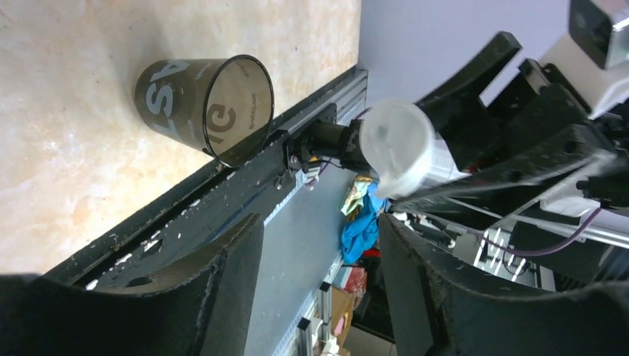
> Distance, please: fingertips to the black cup. Report lengths in cm.
12.6
> What distance is the white sip lid from the robot's fingertips (cm)?
9.2
